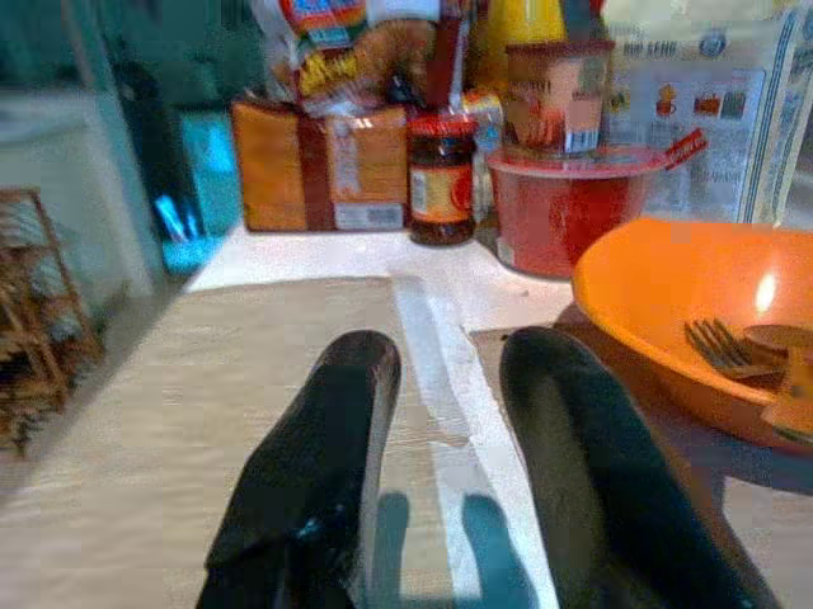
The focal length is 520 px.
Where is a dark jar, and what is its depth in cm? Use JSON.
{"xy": [441, 140], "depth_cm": 43.2}
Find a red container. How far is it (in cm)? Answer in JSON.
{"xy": [557, 206], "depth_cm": 36.5}
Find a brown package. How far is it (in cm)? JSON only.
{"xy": [314, 174], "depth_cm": 48.7}
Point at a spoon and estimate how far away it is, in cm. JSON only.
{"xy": [771, 339], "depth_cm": 27.3}
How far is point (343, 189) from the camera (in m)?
0.49
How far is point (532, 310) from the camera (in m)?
0.35
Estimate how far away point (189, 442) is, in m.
0.24
